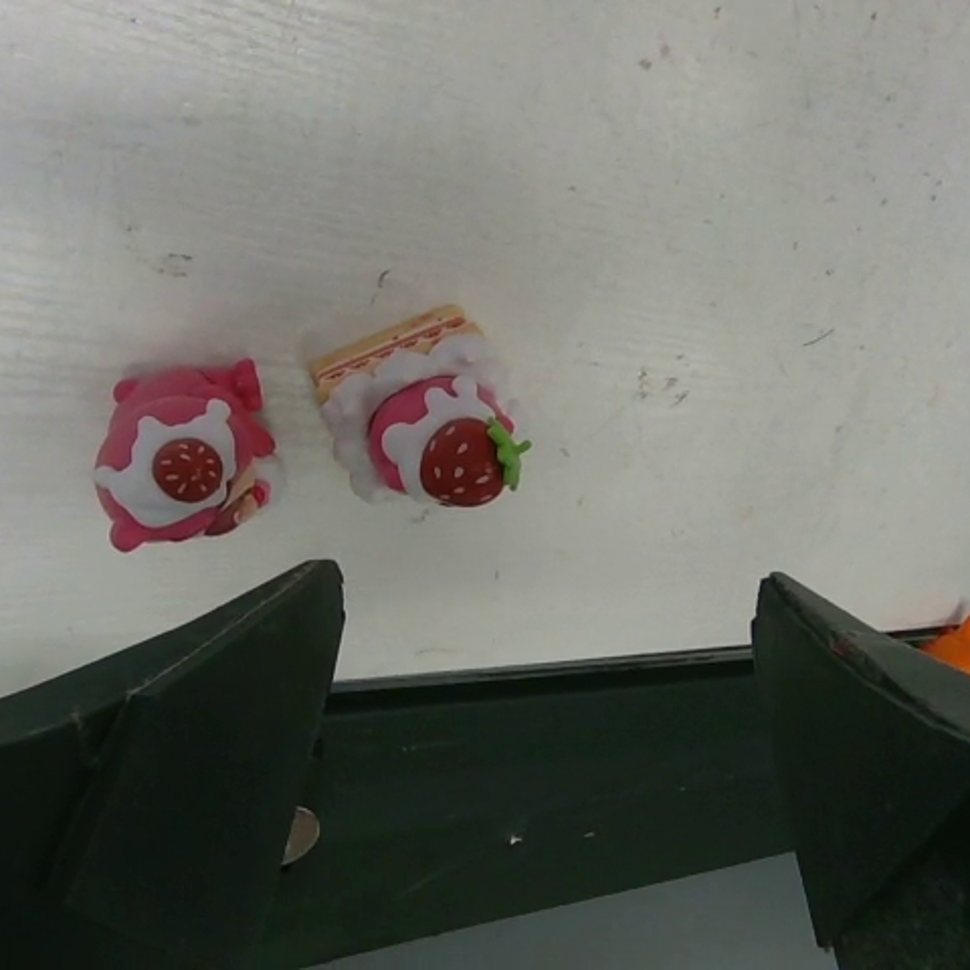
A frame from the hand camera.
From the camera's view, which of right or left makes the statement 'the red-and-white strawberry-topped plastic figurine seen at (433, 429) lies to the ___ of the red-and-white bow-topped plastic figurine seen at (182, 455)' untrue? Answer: left
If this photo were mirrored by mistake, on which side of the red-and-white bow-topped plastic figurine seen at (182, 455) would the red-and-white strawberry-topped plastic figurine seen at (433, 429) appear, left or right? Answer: left
